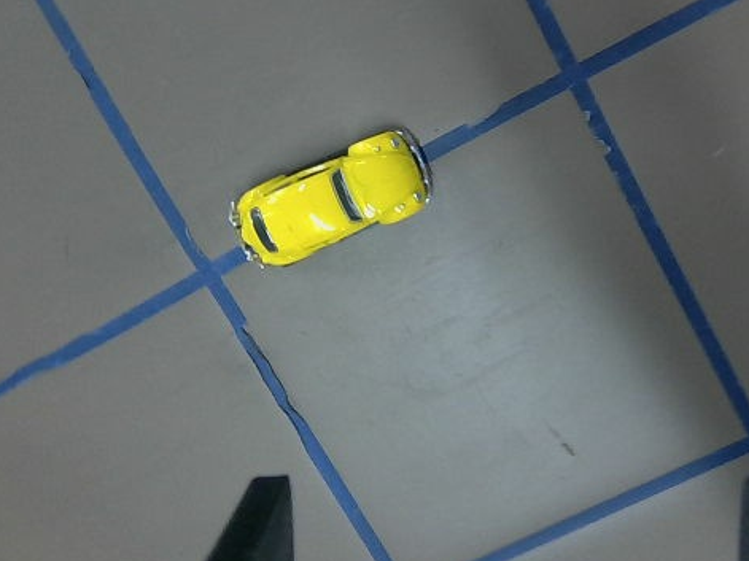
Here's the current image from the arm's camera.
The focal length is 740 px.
the car side-to-side offset:
left: 55 mm
the car distance to camera:
392 mm
